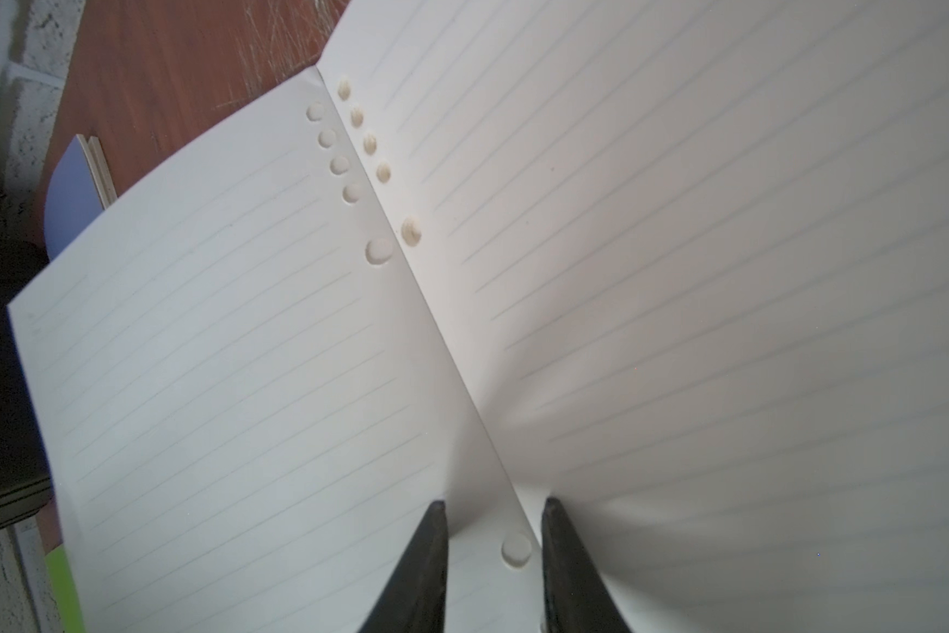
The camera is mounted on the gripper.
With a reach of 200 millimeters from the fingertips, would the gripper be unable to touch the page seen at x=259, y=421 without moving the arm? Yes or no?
no

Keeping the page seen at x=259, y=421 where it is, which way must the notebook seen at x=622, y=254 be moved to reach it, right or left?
left

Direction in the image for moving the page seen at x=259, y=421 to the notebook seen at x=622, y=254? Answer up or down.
up

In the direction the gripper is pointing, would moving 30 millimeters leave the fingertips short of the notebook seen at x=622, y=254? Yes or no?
no

